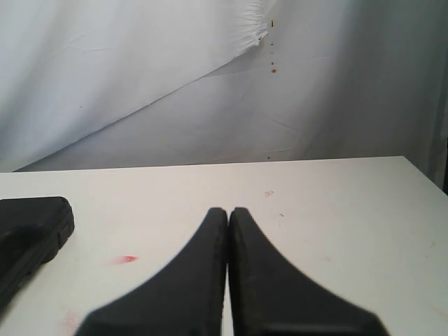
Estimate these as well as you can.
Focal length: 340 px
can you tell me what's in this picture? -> a mostly bare white tabletop with a few faint reddish marks, a black object at the left edge, a grey wall or panel with some white sheeting behind, and dark gripper fingers in front.
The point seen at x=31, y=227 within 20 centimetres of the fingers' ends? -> no
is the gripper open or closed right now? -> it looks closed, or very nearly, with the two fingers right next to each other.
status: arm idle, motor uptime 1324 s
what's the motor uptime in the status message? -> 1324 s
